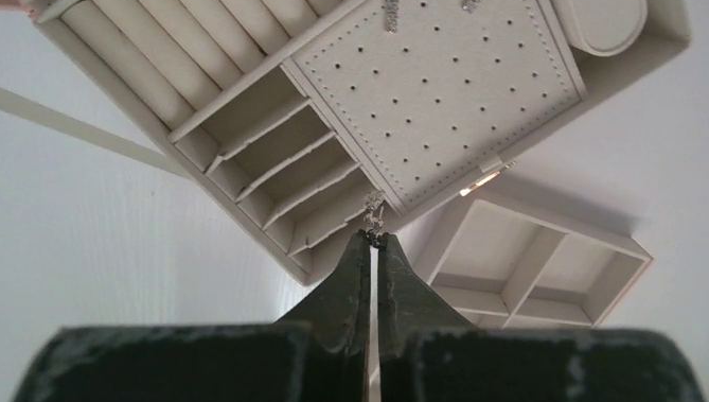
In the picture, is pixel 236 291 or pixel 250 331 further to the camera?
pixel 236 291

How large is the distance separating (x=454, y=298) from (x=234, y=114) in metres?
0.220

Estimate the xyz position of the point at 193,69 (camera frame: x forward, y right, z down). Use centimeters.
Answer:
(19.9, -6.9, -5.7)

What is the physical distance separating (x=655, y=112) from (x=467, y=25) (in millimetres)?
201

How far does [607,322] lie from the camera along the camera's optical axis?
41.3cm

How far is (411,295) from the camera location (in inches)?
3.59

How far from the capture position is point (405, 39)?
0.196 metres

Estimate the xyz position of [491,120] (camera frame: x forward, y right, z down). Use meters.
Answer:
(0.217, 0.067, -0.039)

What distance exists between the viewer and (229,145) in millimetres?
219

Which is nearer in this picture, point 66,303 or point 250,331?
point 250,331

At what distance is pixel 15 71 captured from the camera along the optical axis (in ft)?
0.848

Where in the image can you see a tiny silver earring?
(374, 211)

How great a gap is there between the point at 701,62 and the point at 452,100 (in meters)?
0.213

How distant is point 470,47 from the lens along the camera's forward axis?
0.655 ft

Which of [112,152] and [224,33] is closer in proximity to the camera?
[224,33]

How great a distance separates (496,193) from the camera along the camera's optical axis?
325mm

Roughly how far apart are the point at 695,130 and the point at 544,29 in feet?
0.689

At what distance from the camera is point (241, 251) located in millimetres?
333
